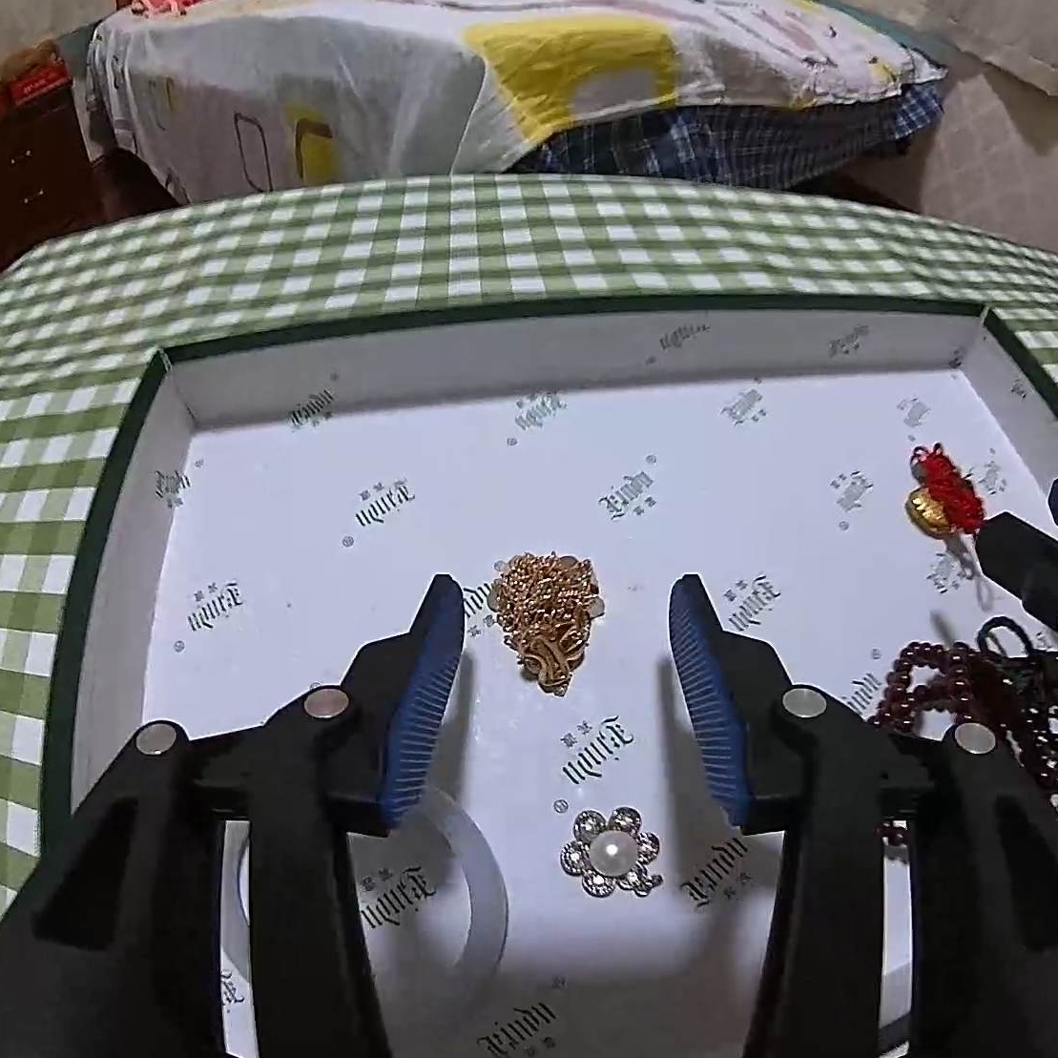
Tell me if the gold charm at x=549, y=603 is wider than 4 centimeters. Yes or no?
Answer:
No
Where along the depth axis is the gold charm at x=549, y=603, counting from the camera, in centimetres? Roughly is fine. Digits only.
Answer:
15
